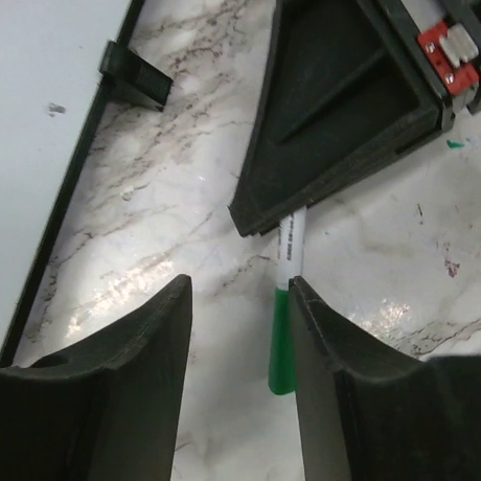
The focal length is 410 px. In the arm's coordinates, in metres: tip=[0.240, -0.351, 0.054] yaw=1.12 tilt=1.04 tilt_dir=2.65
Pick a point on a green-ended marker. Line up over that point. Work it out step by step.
Green-ended marker: pixel (291, 229)
Going straight down, the gripper lands at: (237, 289)
Offset right in the image ≈ 0.020 m
Offset up in the image ≈ 0.022 m
Image right, in the arm's axes = (cos(yaw), sin(yaw)) = (cos(1.12), sin(1.12)) = (0.436, 0.900)
Image up, in the arm's axes = (-sin(yaw), cos(yaw)) = (-0.900, 0.436)
Move = offset right · image right + offset up · image up = 0.020 · (0.436, 0.900) + 0.022 · (-0.900, 0.436) = (-0.011, 0.028) m
New position = tip + move = (0.240, -0.351) + (-0.011, 0.028) = (0.229, -0.323) m
Distance to move = √((-0.011)² + 0.028²) = 0.030 m
Lined up before moving (within 0.02 m)? 0.030 ≥ 0.02, so no
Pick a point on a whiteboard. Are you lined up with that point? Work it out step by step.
Whiteboard: pixel (12, 47)
Going straight down, the gripper lands at: (237, 289)
Offset right in the image ≈ -0.081 m
Offset up in the image ≈ 0.083 m
Image right, in the arm's axes = (cos(yaw), sin(yaw)) = (cos(1.12), sin(1.12)) = (0.436, 0.900)
Image up, in the arm's axes = (-sin(yaw), cos(yaw)) = (-0.900, 0.436)
Move = offset right · image right + offset up · image up = -0.081 · (0.436, 0.900) + 0.083 · (-0.900, 0.436) = (-0.110, -0.037) m
New position = tip + move = (0.240, -0.351) + (-0.110, -0.037) = (0.130, -0.388) m
Distance to move = √((-0.110)² + (-0.037)²) = 0.116 m
Lined up (within 0.02 m)? 0.116 ≥ 0.02, so no
